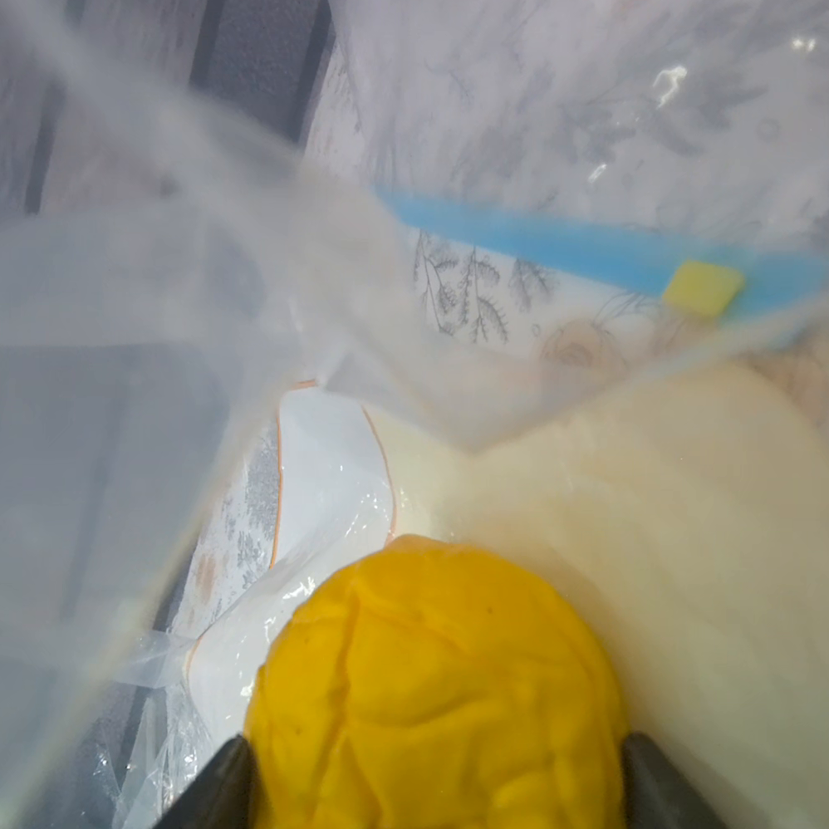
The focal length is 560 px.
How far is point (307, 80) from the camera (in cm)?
51.4
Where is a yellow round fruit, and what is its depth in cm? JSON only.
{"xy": [434, 723], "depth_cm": 7.7}
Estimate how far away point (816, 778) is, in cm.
7.9
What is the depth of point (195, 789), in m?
0.079
